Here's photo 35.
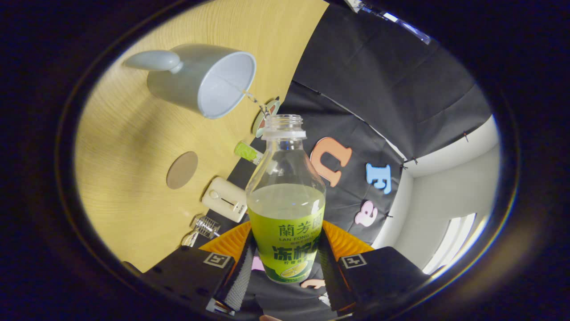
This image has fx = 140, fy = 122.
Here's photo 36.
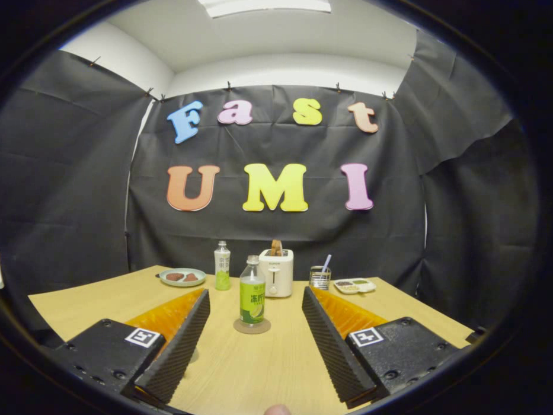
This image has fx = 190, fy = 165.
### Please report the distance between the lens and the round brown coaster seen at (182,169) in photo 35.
The round brown coaster seen at (182,169) in photo 35 sits about 26.4 centimeters away.

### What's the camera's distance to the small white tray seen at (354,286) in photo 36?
Close to 65.5 centimeters.

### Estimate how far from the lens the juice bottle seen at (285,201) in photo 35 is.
The depth is 9.4 centimeters.

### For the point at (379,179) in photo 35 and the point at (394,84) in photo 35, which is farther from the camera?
It would be the point at (379,179) in photo 35.

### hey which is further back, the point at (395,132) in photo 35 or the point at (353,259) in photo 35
The point at (395,132) in photo 35.

